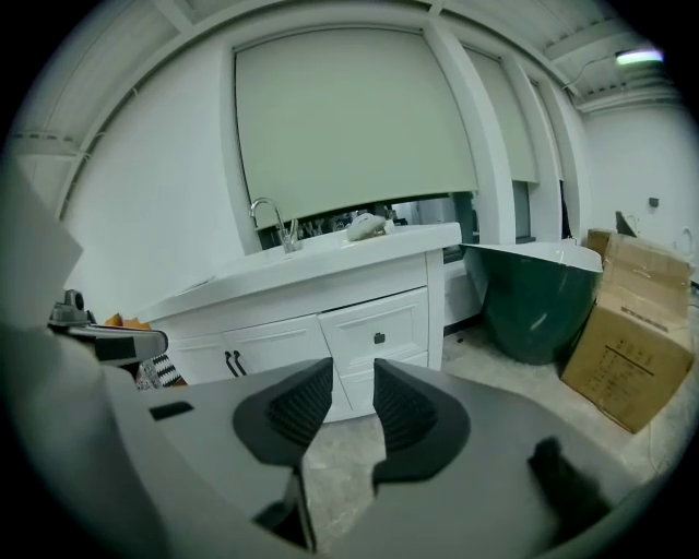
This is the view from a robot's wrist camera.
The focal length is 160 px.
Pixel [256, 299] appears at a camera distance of 14.7 in.
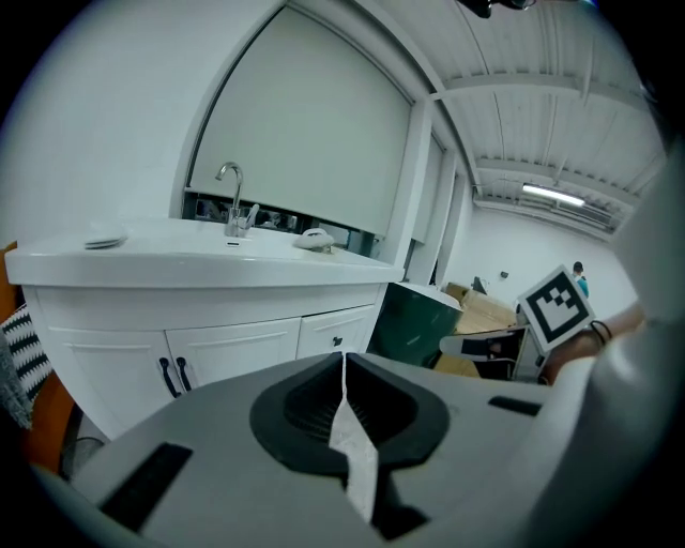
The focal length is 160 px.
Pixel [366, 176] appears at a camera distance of 47.5 in.
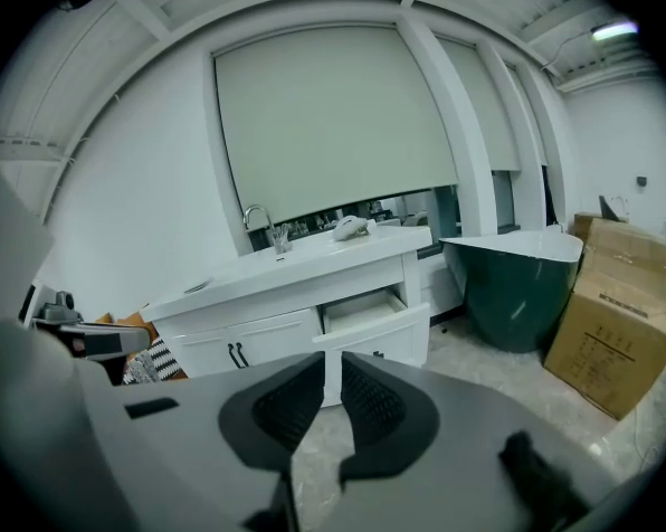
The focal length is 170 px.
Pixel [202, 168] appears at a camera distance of 29.7 in.
